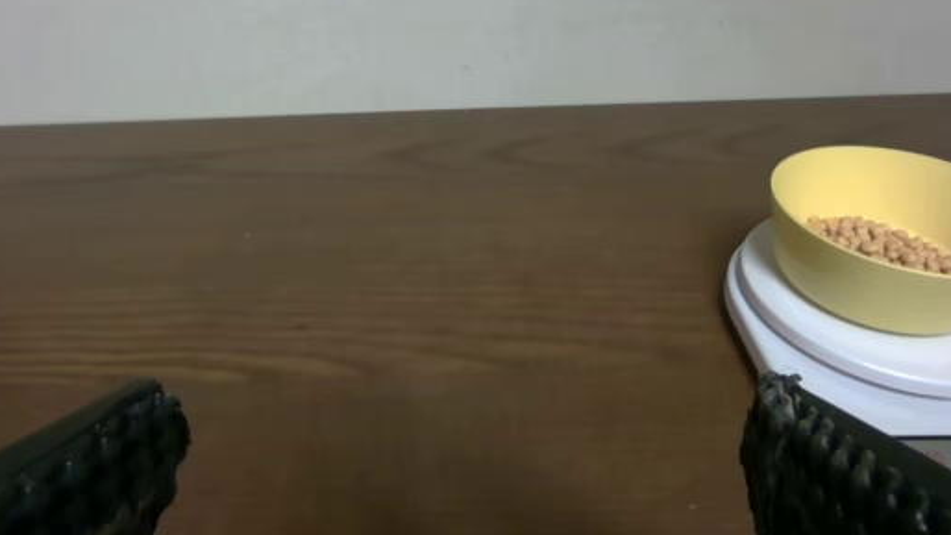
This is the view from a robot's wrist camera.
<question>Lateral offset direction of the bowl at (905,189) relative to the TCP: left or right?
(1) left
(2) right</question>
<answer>(2) right</answer>
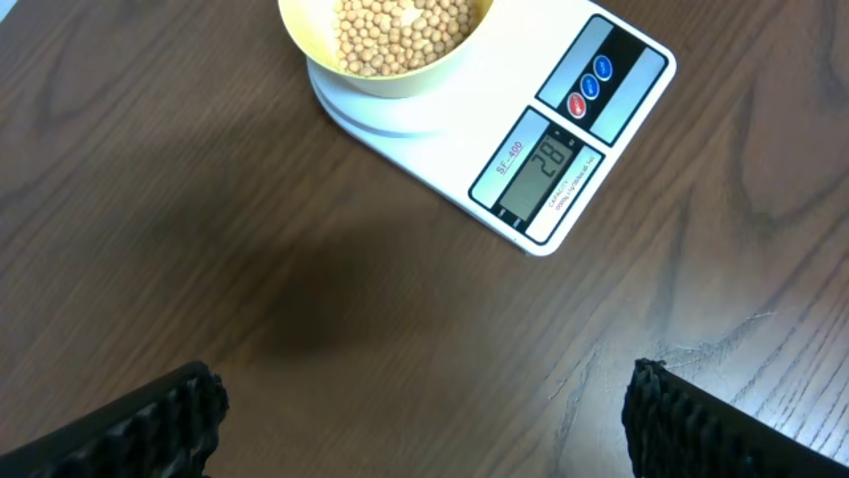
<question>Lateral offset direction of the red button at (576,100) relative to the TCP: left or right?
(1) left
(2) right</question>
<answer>(2) right</answer>
